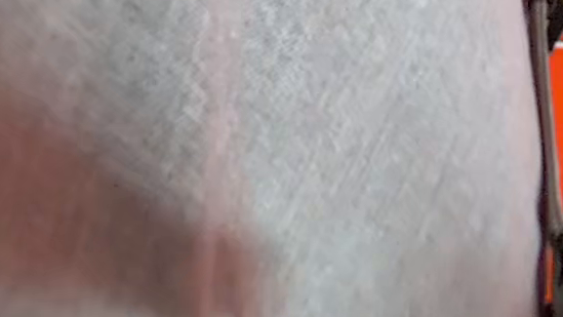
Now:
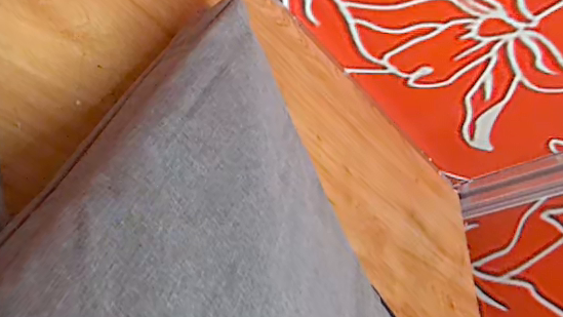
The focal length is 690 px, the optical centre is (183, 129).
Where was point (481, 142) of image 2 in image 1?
out of view
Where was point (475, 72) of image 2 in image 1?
out of view
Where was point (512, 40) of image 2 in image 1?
out of view
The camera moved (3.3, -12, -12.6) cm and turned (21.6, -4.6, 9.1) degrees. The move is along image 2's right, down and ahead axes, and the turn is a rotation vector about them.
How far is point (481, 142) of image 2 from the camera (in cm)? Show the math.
In image 1: out of view, so can't triangulate
Estimated depth ≈ 81.1 cm
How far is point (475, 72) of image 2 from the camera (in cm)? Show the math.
In image 1: out of view, so can't triangulate
Estimated depth ≈ 70.8 cm
